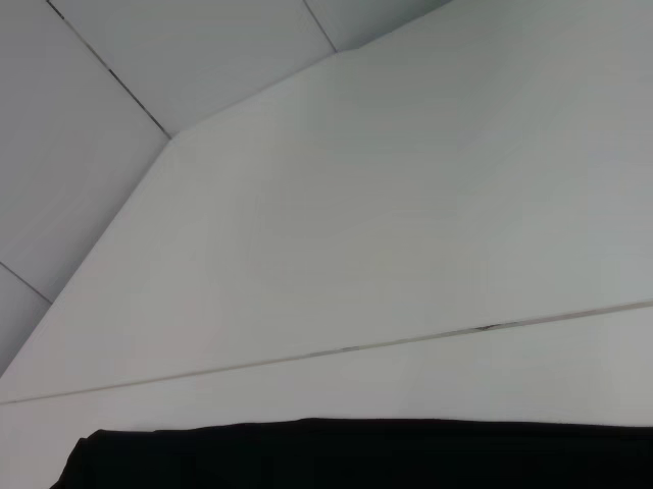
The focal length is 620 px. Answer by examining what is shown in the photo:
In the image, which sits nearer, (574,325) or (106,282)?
(574,325)

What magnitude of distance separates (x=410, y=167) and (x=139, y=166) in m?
0.659

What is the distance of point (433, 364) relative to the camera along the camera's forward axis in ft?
1.327

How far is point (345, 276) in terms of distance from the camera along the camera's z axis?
533mm

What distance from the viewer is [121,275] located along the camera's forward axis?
2.740 ft

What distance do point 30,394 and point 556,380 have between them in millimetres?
626

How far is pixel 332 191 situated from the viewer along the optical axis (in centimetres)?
65.7

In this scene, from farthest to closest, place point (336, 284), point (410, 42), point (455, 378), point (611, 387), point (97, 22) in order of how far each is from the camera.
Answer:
point (97, 22) > point (410, 42) > point (336, 284) > point (455, 378) > point (611, 387)

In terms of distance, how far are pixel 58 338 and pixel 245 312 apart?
35.6 cm

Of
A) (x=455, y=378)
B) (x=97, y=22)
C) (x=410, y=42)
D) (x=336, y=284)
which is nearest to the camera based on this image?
(x=455, y=378)

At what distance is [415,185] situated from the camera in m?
0.569

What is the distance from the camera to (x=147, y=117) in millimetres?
1121

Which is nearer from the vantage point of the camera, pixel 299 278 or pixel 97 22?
pixel 299 278

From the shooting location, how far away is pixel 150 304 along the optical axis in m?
0.721

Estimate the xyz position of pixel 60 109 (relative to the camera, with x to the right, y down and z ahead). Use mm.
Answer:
(-433, -219, 994)

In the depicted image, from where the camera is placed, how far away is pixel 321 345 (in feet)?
1.590

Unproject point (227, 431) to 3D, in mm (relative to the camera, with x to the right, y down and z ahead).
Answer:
(-81, 142, 475)

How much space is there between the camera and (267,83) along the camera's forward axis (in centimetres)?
102.0

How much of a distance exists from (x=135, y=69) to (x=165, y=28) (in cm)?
11.1

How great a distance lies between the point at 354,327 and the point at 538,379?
0.524ft

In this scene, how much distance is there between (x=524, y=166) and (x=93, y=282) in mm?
632

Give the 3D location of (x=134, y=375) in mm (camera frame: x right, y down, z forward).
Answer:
(-199, 129, 623)

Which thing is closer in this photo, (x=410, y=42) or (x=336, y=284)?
(x=336, y=284)
